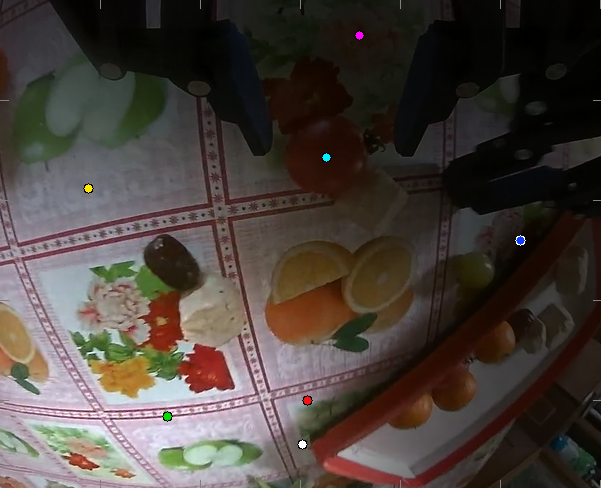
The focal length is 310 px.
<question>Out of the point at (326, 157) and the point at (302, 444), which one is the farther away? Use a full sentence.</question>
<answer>Of the point at (326, 157) and the point at (302, 444), the one sitting further away is the point at (302, 444).</answer>
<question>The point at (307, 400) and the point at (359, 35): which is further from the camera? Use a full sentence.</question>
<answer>Of the point at (307, 400) and the point at (359, 35), the one with the larger depth is the point at (307, 400).</answer>
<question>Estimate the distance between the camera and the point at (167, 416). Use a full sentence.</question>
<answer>Seen from the camera, the point at (167, 416) lies at a depth of 0.171 m.</answer>
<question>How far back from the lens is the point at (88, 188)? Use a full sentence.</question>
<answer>The point at (88, 188) sits 0.115 m from the camera.</answer>
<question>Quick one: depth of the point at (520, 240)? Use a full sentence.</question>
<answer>The point at (520, 240) has a depth from the camera of 0.185 m.</answer>
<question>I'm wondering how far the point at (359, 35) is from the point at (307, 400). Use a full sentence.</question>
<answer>As the crow flies, the point at (307, 400) to the point at (359, 35) is 0.216 m.</answer>
